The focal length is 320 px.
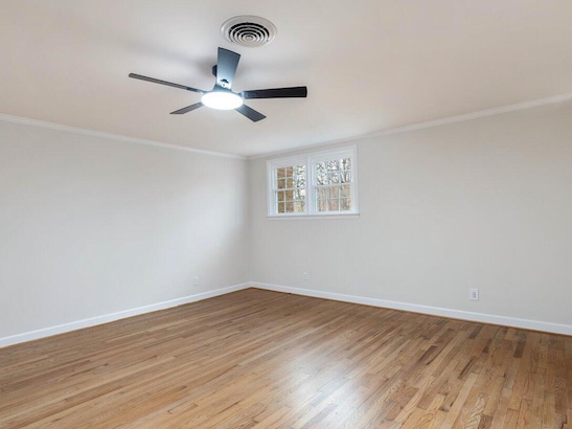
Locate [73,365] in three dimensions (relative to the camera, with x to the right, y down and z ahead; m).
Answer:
(-2.01, 1.43, 3.01)

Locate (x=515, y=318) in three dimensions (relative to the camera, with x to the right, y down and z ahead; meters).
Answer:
(2.65, 1.21, 3.71)

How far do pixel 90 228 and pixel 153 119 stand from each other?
169 centimetres

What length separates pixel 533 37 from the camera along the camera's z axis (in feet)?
7.47

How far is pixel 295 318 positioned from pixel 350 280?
120 cm

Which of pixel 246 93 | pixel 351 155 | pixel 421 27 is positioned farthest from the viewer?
pixel 351 155

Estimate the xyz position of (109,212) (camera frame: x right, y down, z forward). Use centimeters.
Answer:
(-243, -2, 445)

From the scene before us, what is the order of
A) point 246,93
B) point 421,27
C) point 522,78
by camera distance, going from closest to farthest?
point 421,27
point 246,93
point 522,78

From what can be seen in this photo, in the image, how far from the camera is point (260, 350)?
3.28 meters

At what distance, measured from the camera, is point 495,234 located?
386 cm

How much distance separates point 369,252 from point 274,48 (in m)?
3.34

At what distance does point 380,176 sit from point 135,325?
3.96 meters

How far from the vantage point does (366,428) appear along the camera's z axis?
6.49 feet

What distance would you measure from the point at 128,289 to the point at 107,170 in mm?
1695

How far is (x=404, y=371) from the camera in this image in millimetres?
2707

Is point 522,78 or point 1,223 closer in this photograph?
point 522,78

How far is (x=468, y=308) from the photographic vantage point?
401cm

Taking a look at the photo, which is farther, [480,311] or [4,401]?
[480,311]

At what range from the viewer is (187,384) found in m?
2.59

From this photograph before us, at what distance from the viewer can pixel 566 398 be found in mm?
2257

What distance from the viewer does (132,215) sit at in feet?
15.4

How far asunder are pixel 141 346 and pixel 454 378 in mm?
3051

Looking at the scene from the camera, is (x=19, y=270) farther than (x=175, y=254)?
No
